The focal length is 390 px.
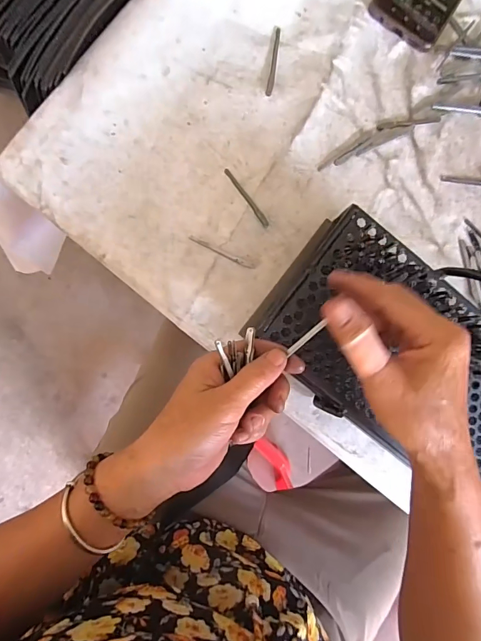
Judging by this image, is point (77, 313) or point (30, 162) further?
point (77, 313)

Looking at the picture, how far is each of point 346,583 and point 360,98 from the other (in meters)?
0.520

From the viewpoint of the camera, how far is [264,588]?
0.340 m

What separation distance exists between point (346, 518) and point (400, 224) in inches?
13.82

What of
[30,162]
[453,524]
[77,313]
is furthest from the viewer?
[77,313]

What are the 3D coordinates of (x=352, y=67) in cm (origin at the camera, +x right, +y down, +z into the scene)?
(11.1, -25.3, 41.4)

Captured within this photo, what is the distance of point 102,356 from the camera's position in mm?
929

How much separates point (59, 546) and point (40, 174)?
1.022 feet

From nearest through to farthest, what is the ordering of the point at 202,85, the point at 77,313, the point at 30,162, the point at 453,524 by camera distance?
the point at 453,524
the point at 30,162
the point at 202,85
the point at 77,313

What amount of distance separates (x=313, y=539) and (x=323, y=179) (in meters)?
0.392

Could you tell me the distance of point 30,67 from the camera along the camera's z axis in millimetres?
363

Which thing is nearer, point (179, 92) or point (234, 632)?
point (234, 632)

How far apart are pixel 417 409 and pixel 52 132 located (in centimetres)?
37.8

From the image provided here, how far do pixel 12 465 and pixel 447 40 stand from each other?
1.107 metres

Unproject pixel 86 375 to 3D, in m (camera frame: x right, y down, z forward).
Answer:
(-0.379, 0.136, 0.927)

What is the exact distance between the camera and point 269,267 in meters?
0.387

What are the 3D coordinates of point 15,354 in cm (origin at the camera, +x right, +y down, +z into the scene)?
(-54.3, 8.3, 91.1)

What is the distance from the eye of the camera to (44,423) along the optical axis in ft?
2.972

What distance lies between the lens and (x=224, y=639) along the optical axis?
242mm

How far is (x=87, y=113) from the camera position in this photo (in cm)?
36.5

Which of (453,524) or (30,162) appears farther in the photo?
(30,162)

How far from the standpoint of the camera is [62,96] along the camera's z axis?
0.361 metres

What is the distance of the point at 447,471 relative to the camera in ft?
0.784
